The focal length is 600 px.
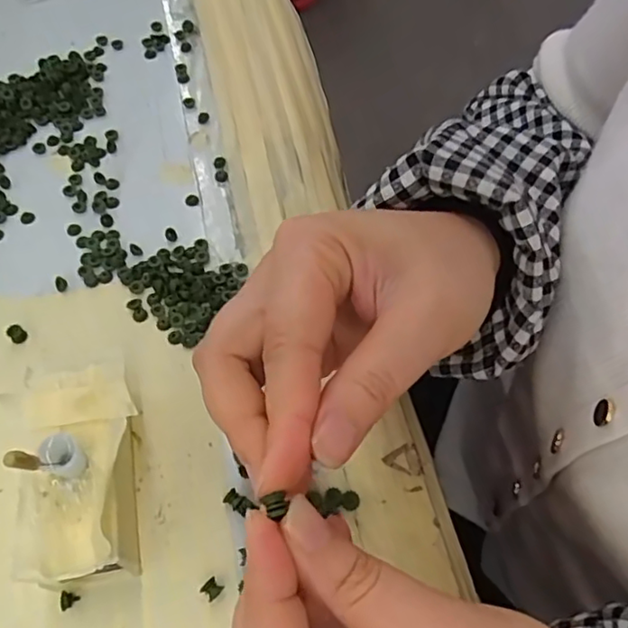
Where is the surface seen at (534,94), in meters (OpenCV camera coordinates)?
(0.125, -0.124, 0.345)

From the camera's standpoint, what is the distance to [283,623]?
0.465ft

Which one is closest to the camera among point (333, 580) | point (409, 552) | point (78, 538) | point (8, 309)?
point (333, 580)

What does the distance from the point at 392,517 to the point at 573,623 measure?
0.077 m

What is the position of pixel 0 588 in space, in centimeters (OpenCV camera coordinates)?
(-12.4, 10.9, 23.0)

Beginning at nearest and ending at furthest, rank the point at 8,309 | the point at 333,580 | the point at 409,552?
the point at 333,580 < the point at 409,552 < the point at 8,309

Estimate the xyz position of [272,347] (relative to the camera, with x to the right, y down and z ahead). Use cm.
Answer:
(-1.2, 1.0, 17.4)

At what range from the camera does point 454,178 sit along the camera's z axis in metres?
0.219

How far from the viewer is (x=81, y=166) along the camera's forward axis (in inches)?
13.27

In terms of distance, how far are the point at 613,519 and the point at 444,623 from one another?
4.12 inches

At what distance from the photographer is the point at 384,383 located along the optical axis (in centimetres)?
17.6

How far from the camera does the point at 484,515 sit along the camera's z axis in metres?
0.372

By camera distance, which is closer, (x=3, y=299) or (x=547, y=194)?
(x=547, y=194)

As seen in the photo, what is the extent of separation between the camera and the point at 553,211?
0.834ft

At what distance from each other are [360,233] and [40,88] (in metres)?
0.262

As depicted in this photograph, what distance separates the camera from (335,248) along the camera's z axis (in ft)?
0.623

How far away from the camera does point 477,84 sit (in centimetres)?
212.3

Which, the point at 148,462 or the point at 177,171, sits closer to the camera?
the point at 148,462

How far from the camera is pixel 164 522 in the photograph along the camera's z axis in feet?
0.805

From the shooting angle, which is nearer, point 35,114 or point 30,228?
point 30,228

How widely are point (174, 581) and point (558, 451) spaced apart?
16.8cm

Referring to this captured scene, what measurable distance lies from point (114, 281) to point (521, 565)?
28.3 cm

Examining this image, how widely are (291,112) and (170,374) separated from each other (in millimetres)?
175
